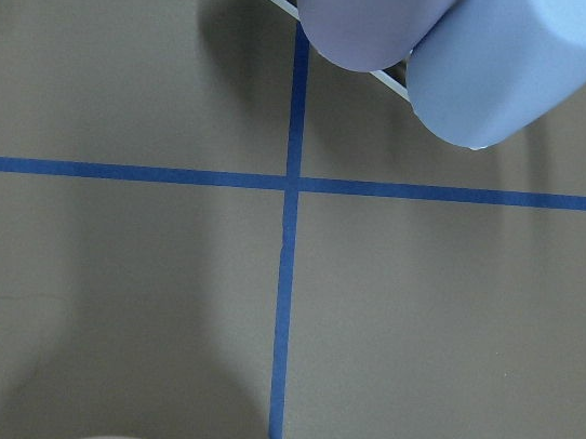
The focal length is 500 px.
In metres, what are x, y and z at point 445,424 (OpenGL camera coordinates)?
(0.111, -0.149, -0.361)

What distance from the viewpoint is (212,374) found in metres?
0.356

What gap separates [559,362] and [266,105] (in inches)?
11.08

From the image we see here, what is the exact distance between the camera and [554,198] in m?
0.356

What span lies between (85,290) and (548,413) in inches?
13.57

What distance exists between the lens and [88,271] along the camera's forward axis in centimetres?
35.2

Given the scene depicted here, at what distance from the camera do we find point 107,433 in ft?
1.167

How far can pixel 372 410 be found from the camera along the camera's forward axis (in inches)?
14.15

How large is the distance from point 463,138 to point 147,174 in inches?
8.26

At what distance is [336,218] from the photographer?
354mm

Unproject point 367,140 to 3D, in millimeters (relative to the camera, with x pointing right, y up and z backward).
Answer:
(52, 56, -353)

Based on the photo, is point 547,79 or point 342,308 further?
point 342,308

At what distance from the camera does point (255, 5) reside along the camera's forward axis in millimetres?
348

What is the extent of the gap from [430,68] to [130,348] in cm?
27.0

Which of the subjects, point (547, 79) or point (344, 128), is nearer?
point (547, 79)

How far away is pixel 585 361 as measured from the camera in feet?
1.184

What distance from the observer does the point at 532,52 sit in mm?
203

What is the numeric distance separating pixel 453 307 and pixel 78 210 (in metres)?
0.274

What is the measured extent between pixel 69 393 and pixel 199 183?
175mm

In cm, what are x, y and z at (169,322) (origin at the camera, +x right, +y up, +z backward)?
(-8.7, -7.3, -35.4)

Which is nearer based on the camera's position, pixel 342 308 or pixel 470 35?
pixel 470 35

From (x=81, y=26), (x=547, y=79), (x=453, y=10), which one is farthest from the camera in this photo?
(x=81, y=26)

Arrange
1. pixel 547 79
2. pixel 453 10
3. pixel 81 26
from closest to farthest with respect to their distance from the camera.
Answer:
pixel 547 79
pixel 453 10
pixel 81 26
